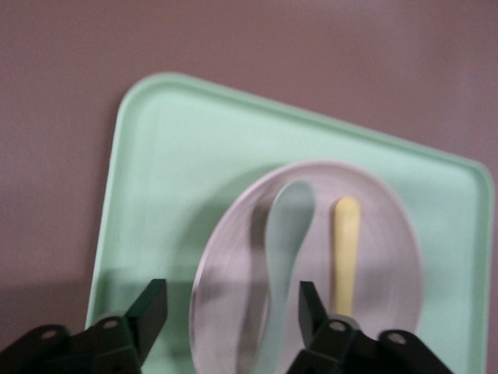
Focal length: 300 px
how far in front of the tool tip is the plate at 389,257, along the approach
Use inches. I'd say 3.5 in.
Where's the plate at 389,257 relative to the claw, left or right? Right, I think.
